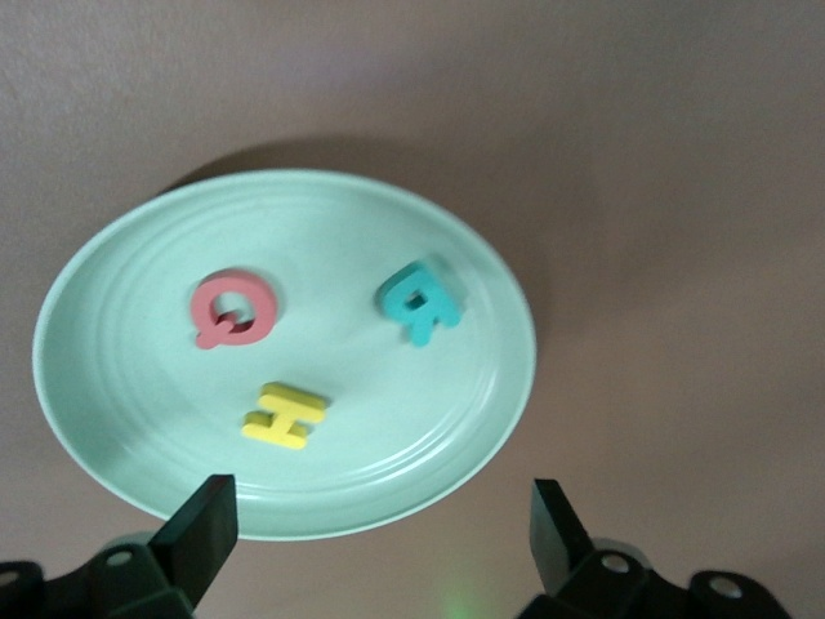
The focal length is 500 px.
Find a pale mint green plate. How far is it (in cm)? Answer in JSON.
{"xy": [117, 437], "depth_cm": 22.2}
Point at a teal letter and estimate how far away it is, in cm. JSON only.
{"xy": [419, 299], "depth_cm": 21.4}
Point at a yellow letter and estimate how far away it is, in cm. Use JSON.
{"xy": [284, 417], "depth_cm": 23.6}
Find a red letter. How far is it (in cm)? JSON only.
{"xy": [233, 307], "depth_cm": 20.4}
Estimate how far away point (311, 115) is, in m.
0.173
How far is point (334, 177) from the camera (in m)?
0.158
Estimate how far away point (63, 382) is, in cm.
19.4
